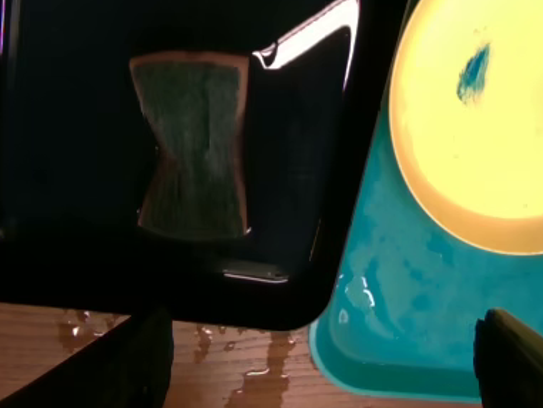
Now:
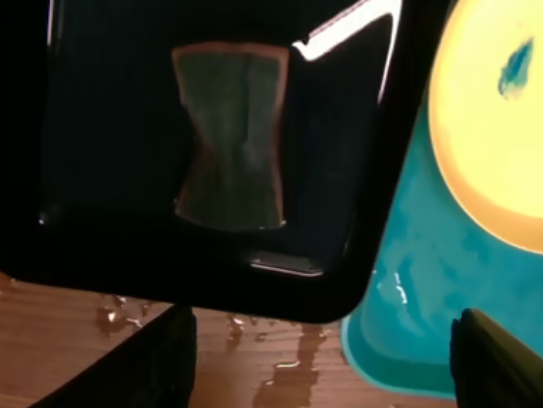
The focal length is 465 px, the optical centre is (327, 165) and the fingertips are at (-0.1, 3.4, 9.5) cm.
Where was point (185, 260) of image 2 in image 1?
[151, 271]
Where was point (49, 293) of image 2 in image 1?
[8, 310]
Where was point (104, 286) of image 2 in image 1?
[65, 300]
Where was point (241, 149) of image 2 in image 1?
[203, 158]
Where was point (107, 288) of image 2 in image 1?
[70, 303]
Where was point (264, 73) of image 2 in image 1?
[224, 82]
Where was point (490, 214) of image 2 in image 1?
[453, 216]
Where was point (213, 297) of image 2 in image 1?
[178, 308]
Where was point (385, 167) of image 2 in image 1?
[347, 172]
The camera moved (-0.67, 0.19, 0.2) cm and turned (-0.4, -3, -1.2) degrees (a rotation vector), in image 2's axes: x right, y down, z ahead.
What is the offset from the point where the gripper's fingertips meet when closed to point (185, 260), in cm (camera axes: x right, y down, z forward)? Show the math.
In image 1: (151, 271)
Lens distortion: small
Corrected for the turn = (151, 271) rotated by (0.4, 3, 1.2) degrees = (176, 262)
Shift in x = 176 − 185 = -9 px, too small to triangulate
Depth by eye ≈ 26.5 cm
Right of the camera = (x − centre x) × depth ÷ focal length = (185 − 327) × 26.5 ÷ 465 = -8.1 cm
Down from the camera = (y − centre y) × depth ÷ focal length = (260 − 165) × 26.5 ÷ 465 = 5.4 cm
From the fingertips = (right, down, depth) − fingertips = (-8.1, 5.4, 26.5) − (-0.1, 3.4, 9.5) = (-8.0, 2.0, 17.0) cm
If I closed now, would that point be between the fingertips? no
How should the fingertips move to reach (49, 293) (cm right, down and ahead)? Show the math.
In image 1: (8, 310)
Lens distortion: small
Corrected for the turn = (8, 310) rotated by (0.4, 3, 1.2) degrees = (40, 295)
Shift in x = 40 − 49 = -9 px, too small to triangulate
Depth by eye ≈ 26.7 cm
Right of the camera ≈ -16.2 cm
Down from the camera ≈ 7.4 cm
From the fingertips = (right, down, depth) − fingertips = (-16.2, 7.4, 26.7) − (-0.1, 3.4, 9.5) = (-16.1, 4.0, 17.2) cm
If I closed now, would that point be between the fingertips? no
